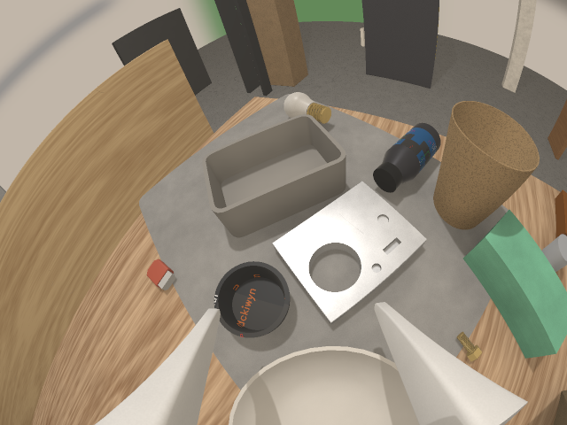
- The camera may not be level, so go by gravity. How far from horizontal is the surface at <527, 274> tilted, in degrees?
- about 0 degrees
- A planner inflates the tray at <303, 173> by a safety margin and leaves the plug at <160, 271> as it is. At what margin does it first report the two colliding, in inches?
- about 3.1 inches
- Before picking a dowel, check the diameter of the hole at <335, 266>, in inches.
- about 1.8 inches
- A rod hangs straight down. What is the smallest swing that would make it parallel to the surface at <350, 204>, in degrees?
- about 90 degrees
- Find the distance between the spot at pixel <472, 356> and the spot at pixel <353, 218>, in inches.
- about 6.8 inches
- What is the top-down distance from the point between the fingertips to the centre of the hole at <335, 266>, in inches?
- about 2.1 inches
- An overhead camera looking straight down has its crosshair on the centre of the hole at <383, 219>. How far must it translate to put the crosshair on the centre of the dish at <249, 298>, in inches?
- about 5.5 inches
